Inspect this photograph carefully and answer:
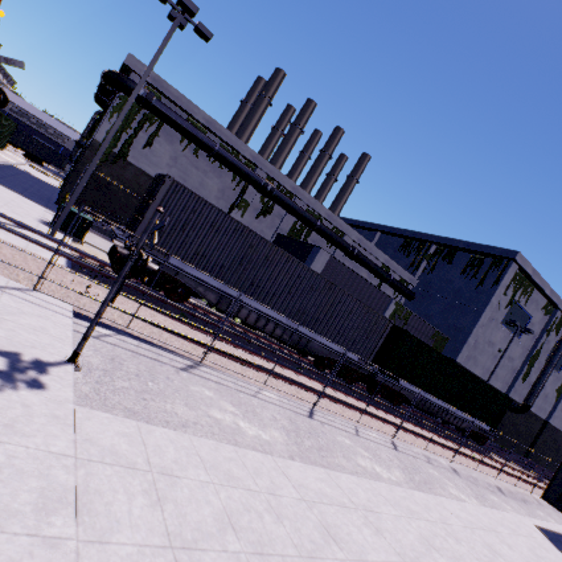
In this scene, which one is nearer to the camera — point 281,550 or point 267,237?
point 281,550

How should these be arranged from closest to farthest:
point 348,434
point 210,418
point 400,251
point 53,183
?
1. point 210,418
2. point 348,434
3. point 400,251
4. point 53,183

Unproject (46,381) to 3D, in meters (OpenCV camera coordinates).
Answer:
(-3.15, 1.42, 6.17)

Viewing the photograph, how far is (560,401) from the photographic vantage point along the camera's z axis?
143 ft

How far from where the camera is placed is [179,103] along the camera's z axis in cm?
3110

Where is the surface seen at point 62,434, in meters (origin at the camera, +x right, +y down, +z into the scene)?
(-2.47, 1.80, 5.11)

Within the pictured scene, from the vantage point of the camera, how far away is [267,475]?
6.65 metres

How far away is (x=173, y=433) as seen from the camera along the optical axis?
21.3 feet

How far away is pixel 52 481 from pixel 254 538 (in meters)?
2.25

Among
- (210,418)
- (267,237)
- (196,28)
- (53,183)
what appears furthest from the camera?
(53,183)

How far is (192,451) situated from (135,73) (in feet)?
97.6

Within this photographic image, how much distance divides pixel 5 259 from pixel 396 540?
10375 mm

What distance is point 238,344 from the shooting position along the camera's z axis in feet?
50.8

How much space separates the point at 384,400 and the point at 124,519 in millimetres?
21975

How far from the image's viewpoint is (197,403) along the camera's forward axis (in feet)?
29.6

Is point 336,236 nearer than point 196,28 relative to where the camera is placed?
No

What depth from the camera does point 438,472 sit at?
14.4 meters

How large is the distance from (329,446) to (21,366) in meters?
7.40

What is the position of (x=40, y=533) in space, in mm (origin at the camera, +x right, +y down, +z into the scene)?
(-1939, 2084, 3578)

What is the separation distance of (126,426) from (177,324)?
8.11 metres

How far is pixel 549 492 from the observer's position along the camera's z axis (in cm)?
1341

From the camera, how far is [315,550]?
5173mm

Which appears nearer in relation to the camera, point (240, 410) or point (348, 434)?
point (240, 410)
